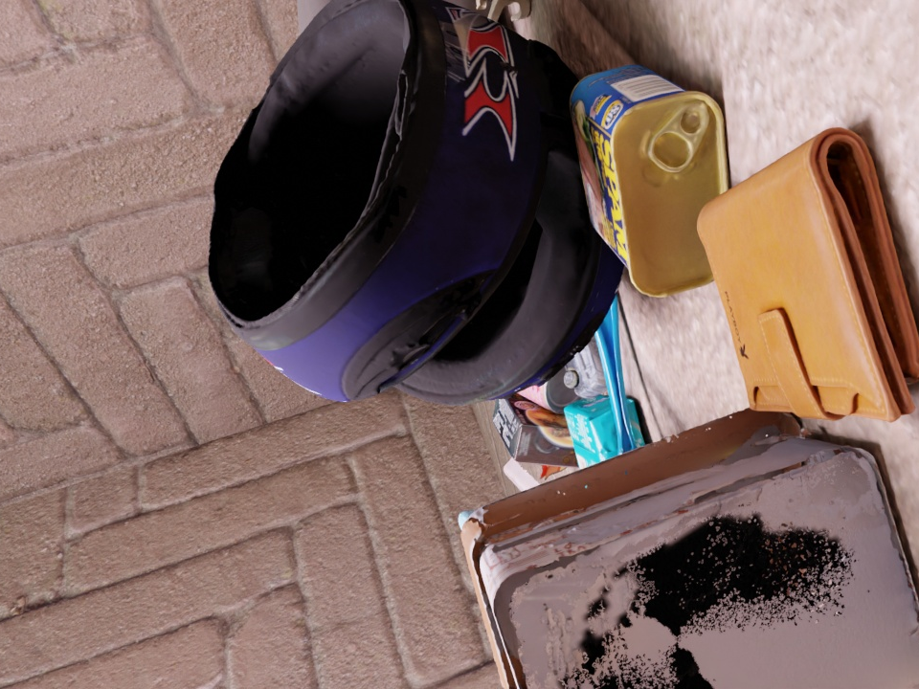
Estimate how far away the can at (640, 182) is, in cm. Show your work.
Edges: (638, 65), (678, 293)
True size ≈ 12.2 cm
Size in the image = √((678 − 638)² + (293 − 65)²) = 231 px
Focal length ≈ 880 px
Depth = focal length × true size ÷ size in the image = 880 × 12.2 ÷ 231 = 46.5 cm
